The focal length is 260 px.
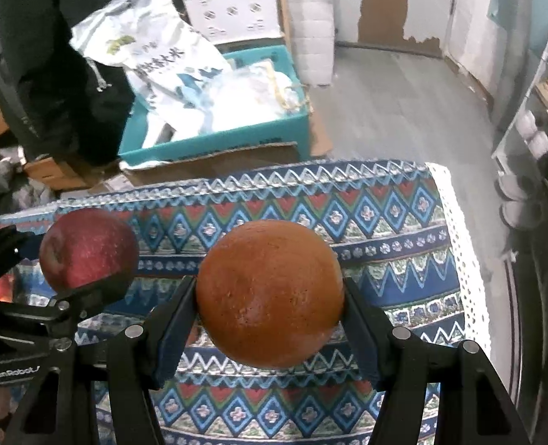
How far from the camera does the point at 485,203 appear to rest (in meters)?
0.657

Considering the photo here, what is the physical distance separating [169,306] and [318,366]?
191mm

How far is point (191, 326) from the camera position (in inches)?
3.80

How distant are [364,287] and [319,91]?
0.947 meters

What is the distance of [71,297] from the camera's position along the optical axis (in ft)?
0.333

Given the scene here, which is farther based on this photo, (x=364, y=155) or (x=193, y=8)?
(x=364, y=155)

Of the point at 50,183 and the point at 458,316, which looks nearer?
the point at 458,316

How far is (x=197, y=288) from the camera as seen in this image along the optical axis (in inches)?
4.04

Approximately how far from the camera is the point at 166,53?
0.403 meters

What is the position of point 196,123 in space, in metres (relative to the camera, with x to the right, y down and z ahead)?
(-0.145, -0.185, 0.441)

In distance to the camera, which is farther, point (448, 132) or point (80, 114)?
point (448, 132)

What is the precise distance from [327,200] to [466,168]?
0.802 metres

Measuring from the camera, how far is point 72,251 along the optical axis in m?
0.117

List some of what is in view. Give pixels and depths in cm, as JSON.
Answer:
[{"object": "orange", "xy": [270, 298], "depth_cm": 8.6}]

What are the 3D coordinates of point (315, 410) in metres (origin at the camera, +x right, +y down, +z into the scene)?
(0.041, 0.181, 0.197)

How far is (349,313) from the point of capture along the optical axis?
0.308 ft

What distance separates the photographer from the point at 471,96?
0.925 m

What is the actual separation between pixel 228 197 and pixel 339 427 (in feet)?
0.914
